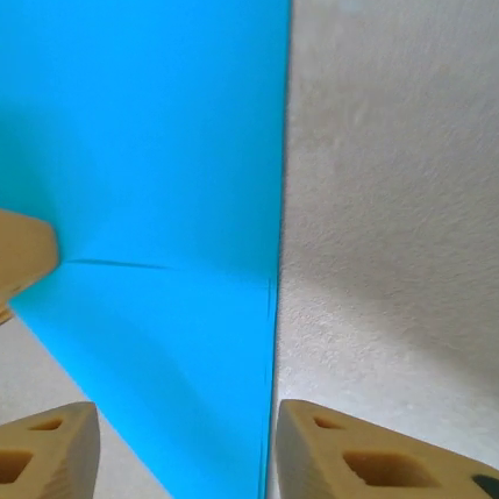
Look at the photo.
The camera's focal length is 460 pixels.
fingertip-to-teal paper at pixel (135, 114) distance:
3.8 in
